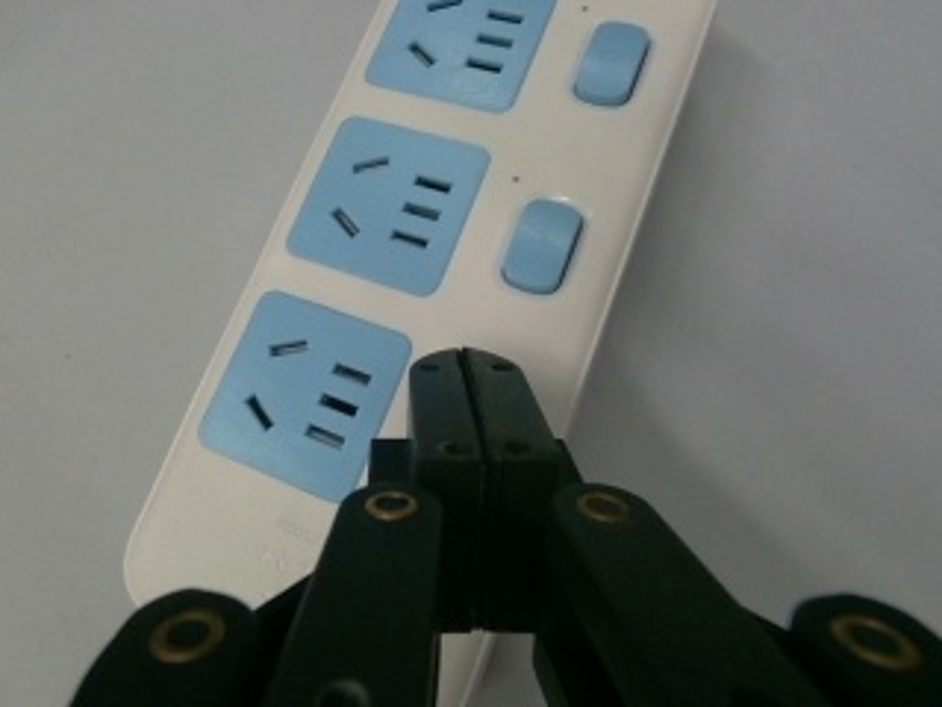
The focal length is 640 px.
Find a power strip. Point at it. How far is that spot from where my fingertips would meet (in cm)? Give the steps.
Where the fingertips would meet: at (444, 390), depth ≈ 11.2 cm
Power strip: at (460, 216), depth ≈ 12.6 cm
Forward = object depth - fingertip depth = 12.6 - 11.2 = 1.4 cm
Right of the fingertips ≈ 0.4 cm
Down from the fingertips ≈ -3.3 cm
Straight-line distance = sqrt(forward^2 + right^2 + down^2) = sqrt(1.4^2 + 0.4^2 + (-3.3)^2) = 3.6 cm
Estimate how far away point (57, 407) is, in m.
0.17
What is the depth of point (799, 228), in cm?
14.1
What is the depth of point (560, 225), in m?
0.12
